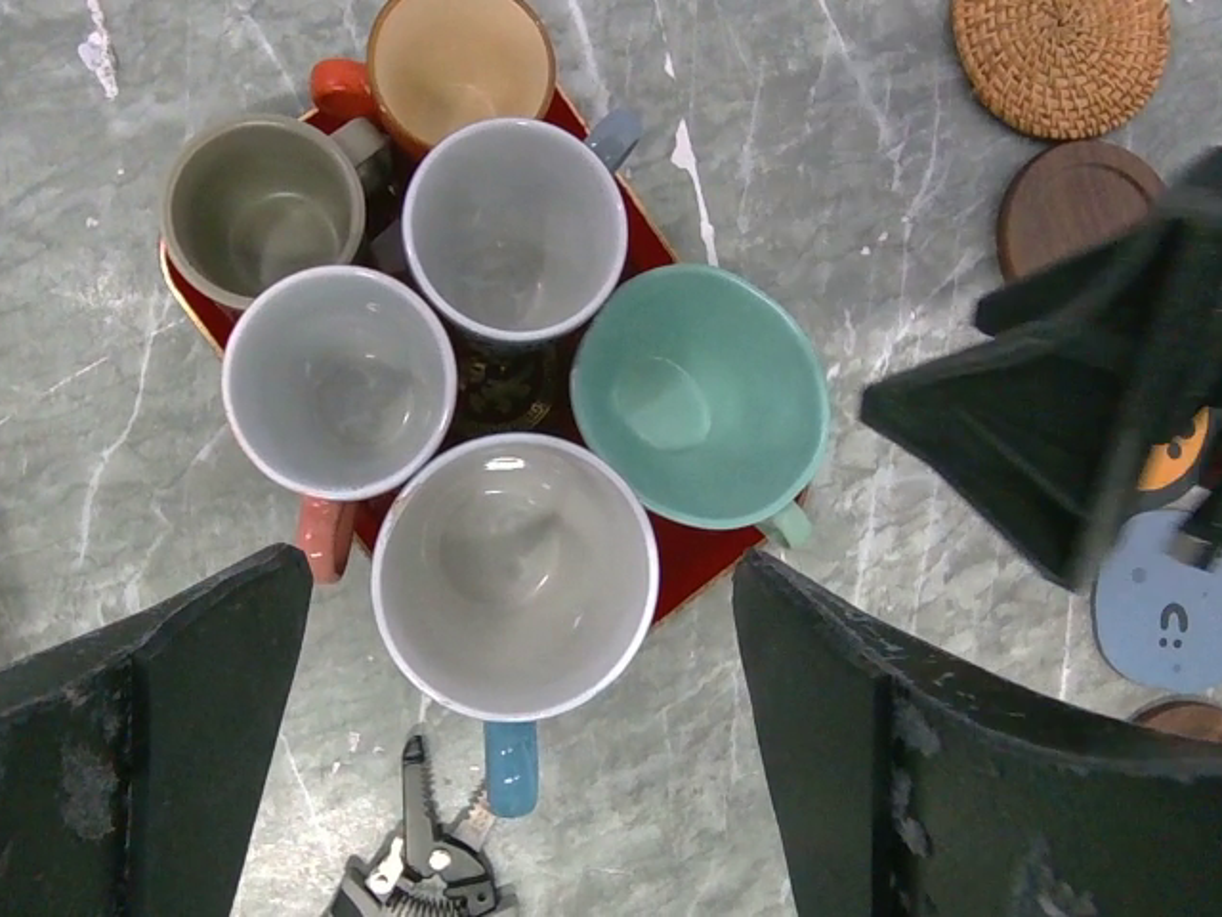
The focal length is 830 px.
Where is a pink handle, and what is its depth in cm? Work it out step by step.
Location: (323, 530)
Opposite edges: (317, 583), (329, 502)
Apparent size = sqrt((329 - 317)^2 + (583 - 502)^2) = 82 px
Physical size ≈ 2.7 cm
Distance = focal length * physical size / apparent size = 830 * 2.7 / 82 = 27.3 cm
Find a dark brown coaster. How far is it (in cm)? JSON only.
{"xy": [1083, 191], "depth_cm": 37.2}
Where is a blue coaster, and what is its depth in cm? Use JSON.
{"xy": [1173, 612], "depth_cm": 38.0}
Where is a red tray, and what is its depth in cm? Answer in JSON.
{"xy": [701, 553], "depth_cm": 34.4}
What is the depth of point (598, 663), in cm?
24.2
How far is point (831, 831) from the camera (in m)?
0.097
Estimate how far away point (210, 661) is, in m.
0.107
